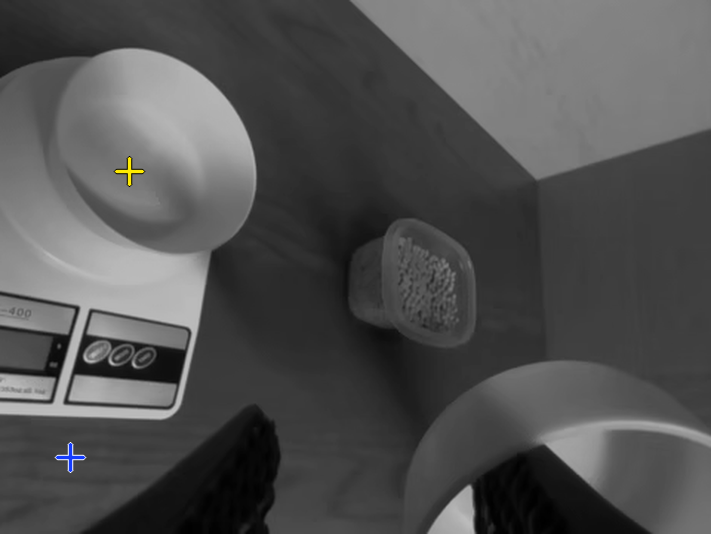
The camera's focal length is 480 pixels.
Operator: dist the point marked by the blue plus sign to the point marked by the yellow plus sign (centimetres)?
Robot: 17.6
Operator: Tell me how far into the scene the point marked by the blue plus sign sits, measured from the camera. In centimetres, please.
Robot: 29.3
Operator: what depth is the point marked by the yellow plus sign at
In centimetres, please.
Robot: 30.4
